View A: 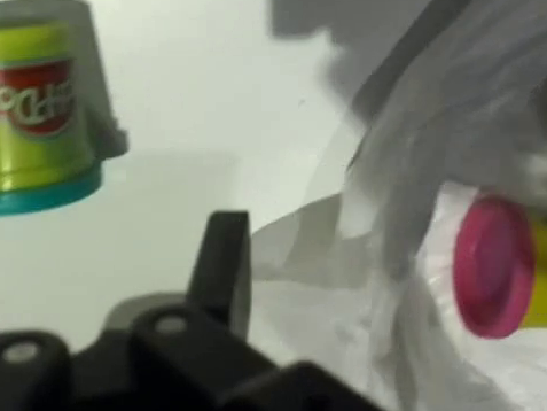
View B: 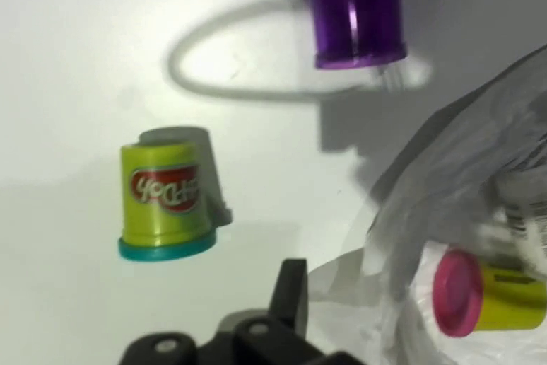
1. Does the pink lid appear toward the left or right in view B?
Right.
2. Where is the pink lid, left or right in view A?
Right.
